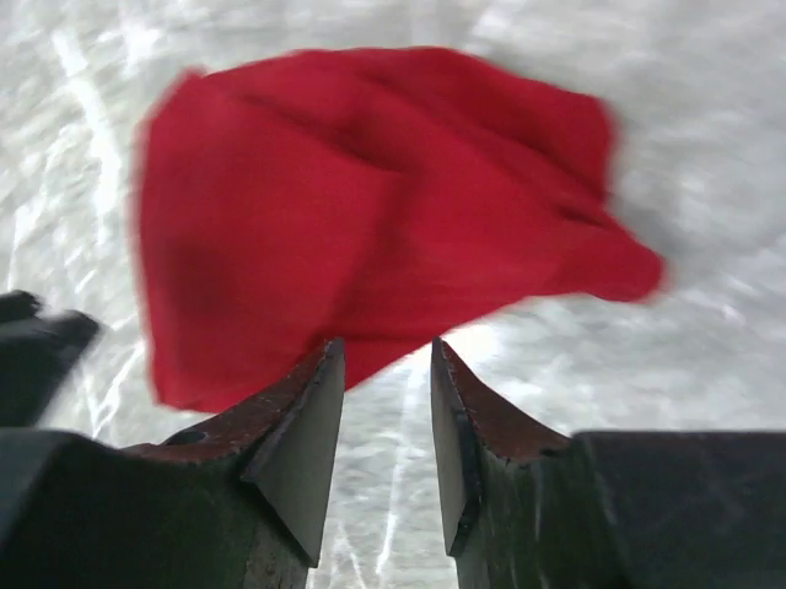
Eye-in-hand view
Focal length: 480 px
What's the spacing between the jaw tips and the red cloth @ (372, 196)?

3.3 in

